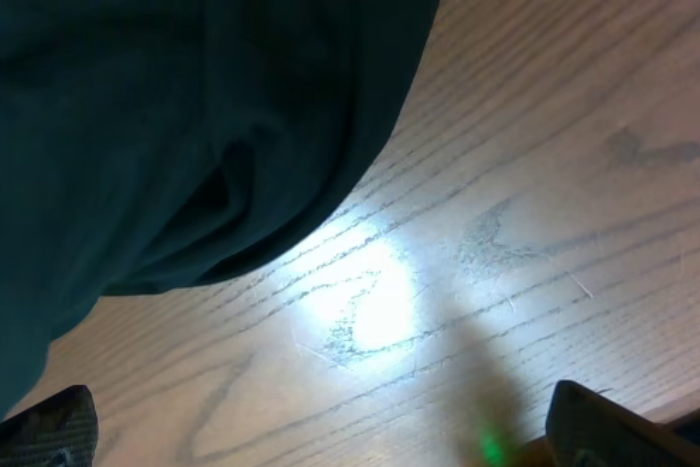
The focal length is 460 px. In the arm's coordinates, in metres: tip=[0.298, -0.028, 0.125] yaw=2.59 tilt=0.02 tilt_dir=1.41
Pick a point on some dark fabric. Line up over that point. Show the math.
Dark fabric: pixel (135, 139)
Where the gripper would land: (317, 203)
Error right in the picture ≈ -0.079 m
Error up in the picture ≈ 0.031 m
Picture right, in the arm's axes = (cos(yaw), sin(yaw)) = (cos(2.59), sin(2.59)) = (-0.852, 0.524)
Picture up, in the arm's axes = (-sin(yaw), cos(yaw)) = (-0.524, -0.852)
Move = error right * picture right + error up * picture up = -0.079 * (-0.852, 0.524) + 0.031 * (-0.524, -0.852) = (0.051, -0.068) m
New position = tip + move = (0.298, -0.028) + (0.051, -0.068) = (0.349, -0.096) m
Distance to move = sqrt(0.051^2 + (-0.068)^2) = 0.085 m
Lined up before moving (within 0.02 m)? 0.085 >= 0.02, so no
